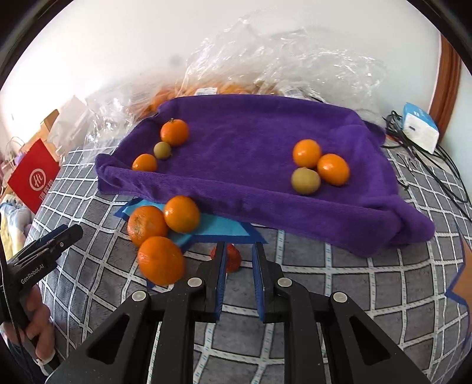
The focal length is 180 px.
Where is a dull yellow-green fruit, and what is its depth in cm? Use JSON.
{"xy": [305, 180], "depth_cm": 15.8}
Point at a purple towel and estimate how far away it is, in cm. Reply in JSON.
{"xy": [235, 165], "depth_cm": 20.5}
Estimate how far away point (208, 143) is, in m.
0.238
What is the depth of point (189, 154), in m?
0.227
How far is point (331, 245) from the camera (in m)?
0.140
